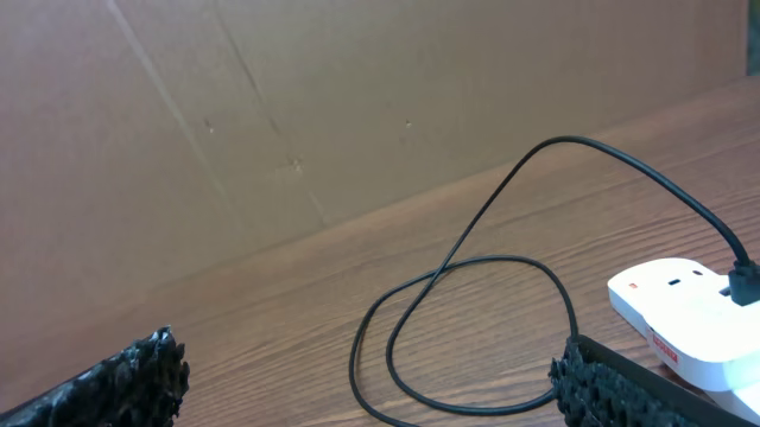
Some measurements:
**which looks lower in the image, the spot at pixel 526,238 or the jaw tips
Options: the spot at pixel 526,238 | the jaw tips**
the jaw tips

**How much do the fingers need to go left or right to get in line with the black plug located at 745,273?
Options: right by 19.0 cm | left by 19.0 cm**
right by 19.0 cm

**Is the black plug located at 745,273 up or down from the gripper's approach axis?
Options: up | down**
down

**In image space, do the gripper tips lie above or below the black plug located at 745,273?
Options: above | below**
below

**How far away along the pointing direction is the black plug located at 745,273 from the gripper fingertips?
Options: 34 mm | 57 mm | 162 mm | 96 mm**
96 mm

